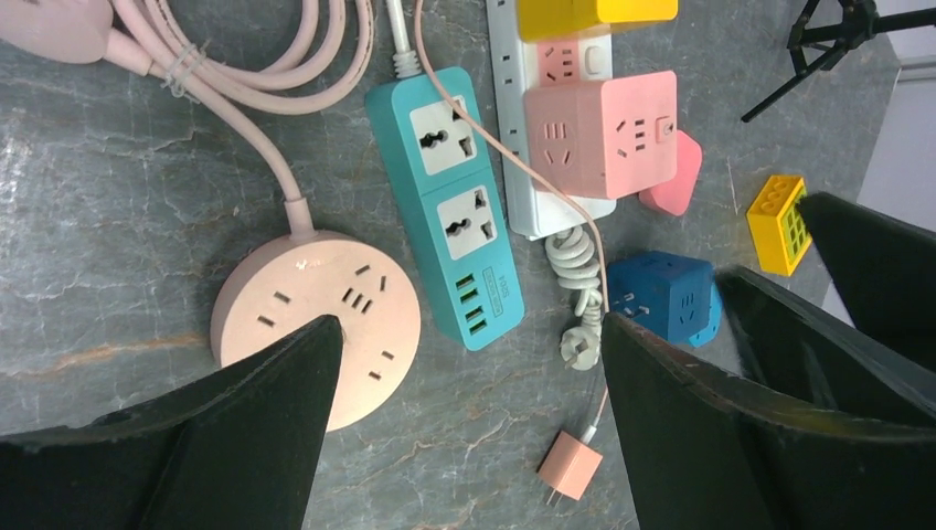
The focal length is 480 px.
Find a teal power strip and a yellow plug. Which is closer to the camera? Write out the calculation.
Teal power strip: pixel (434, 151), depth ~ 24.5 cm
Yellow plug: pixel (782, 236), depth ~ 50.6 cm
Compare the depths: 24.5 < 50.6
Closer to the camera: teal power strip
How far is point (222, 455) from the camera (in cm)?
8.0
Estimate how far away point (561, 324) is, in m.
0.376
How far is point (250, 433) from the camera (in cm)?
9.0
